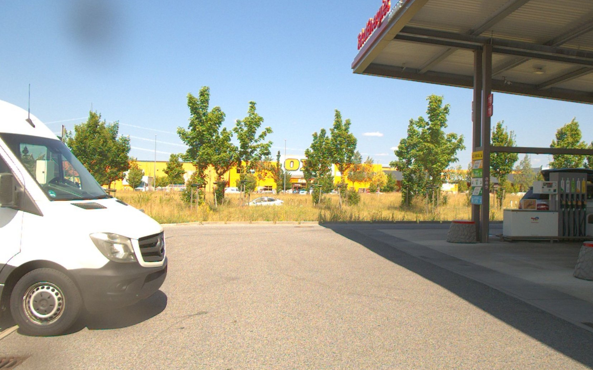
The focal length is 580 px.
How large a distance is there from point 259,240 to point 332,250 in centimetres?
374

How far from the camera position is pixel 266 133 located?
34264mm

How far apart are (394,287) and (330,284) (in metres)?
1.02

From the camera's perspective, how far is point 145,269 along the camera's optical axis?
6.55 m

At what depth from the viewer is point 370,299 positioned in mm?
8083

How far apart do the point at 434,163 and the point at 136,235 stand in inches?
1070

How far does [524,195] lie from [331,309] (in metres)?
14.8

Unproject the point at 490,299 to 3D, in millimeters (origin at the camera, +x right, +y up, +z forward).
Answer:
(2703, -1525, 8063)

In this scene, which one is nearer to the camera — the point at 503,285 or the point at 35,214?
the point at 35,214

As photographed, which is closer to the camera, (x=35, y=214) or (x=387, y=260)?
(x=35, y=214)

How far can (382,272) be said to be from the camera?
10579 millimetres

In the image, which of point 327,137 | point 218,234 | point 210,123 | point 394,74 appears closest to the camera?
point 218,234

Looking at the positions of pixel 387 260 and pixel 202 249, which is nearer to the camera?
pixel 387 260

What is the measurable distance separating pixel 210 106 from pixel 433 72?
42.5 feet

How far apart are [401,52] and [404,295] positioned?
44.4 ft

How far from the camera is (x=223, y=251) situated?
14.3m

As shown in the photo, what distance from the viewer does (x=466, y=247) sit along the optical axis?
51.0ft

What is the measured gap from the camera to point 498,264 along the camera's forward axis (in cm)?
1209

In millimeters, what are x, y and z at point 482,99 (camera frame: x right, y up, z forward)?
(5657, 2467, 17543)

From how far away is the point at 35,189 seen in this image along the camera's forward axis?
617 centimetres

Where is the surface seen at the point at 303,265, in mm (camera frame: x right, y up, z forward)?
(135, -1550, 11727)

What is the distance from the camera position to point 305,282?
9.52 meters

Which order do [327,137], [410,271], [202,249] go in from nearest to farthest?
[410,271] < [202,249] < [327,137]
